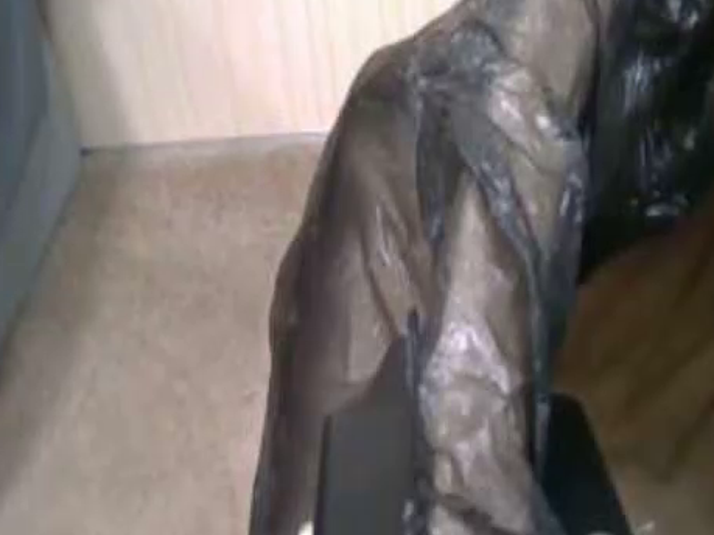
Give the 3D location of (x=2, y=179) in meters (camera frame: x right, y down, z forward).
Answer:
(-0.317, -0.057, 0.695)

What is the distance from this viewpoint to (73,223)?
0.87 meters

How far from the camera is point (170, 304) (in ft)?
2.54

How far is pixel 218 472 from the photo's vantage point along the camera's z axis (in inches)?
25.24

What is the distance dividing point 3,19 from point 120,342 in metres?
0.24

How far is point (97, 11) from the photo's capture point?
33.39 inches

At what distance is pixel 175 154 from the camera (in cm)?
93.1

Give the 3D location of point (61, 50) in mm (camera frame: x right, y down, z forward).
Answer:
(-329, -179, 875)

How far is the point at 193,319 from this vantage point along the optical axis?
75.5cm

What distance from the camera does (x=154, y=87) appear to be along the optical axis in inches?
35.33

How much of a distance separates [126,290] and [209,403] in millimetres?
164

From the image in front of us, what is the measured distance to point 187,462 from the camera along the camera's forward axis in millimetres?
651

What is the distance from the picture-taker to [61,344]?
0.75 meters

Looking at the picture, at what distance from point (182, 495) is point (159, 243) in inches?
10.44

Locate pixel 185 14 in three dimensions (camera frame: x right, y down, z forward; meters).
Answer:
(-0.184, -0.201, 0.846)
